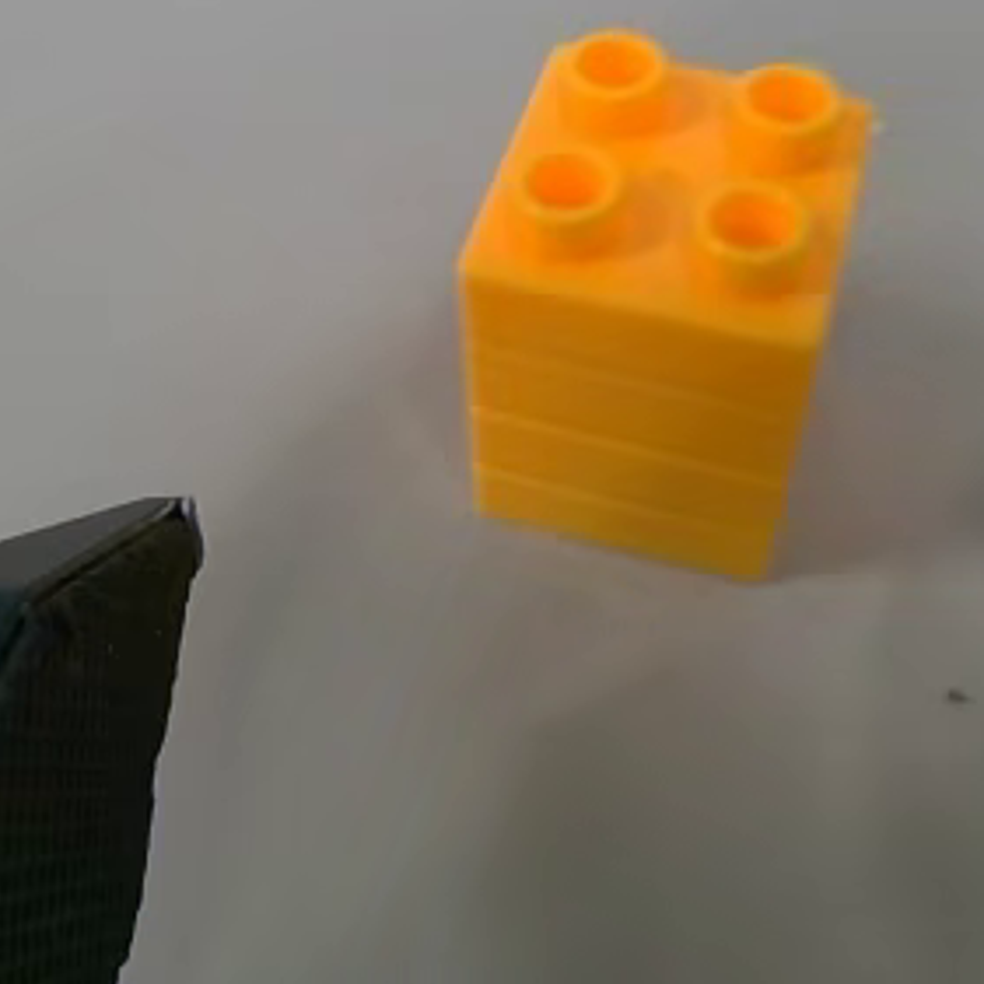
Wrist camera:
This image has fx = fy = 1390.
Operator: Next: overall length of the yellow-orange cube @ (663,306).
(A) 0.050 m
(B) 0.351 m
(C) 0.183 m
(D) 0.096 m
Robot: (A) 0.050 m
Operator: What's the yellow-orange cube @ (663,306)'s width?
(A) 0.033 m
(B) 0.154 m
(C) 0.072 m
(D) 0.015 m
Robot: (A) 0.033 m
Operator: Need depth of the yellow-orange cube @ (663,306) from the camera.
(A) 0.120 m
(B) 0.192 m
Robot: (A) 0.120 m
